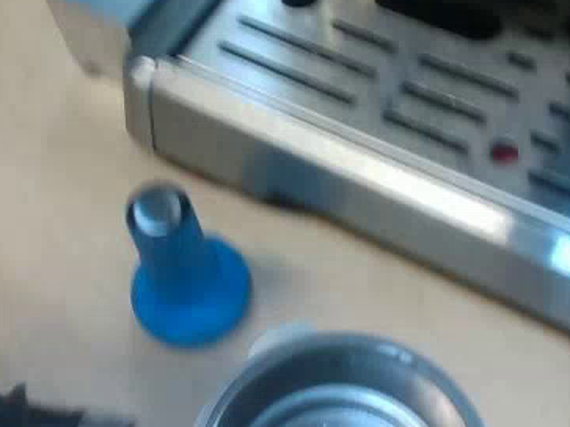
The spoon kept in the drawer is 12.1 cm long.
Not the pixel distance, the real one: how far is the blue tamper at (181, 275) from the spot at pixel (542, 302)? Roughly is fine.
137 mm

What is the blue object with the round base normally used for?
It looks like a tamper, which is used to press down ground coffee before brewing.

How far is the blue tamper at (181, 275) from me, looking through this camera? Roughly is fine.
370 mm

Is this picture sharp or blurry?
Blurry

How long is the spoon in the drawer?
12.1 cm

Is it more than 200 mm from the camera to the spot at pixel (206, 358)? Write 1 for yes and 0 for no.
1

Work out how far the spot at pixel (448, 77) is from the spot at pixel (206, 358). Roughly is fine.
150 mm

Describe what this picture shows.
A blue tamper stands on a light tan surface between a round metal container and a silver machine with a slotted metal tray.

